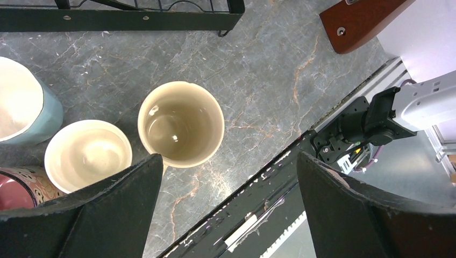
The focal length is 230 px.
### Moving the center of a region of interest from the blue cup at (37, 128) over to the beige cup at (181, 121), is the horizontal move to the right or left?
right

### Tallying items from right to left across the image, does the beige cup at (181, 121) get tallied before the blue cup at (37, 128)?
yes

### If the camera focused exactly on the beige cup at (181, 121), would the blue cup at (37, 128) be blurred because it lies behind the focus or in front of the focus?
in front of the focus

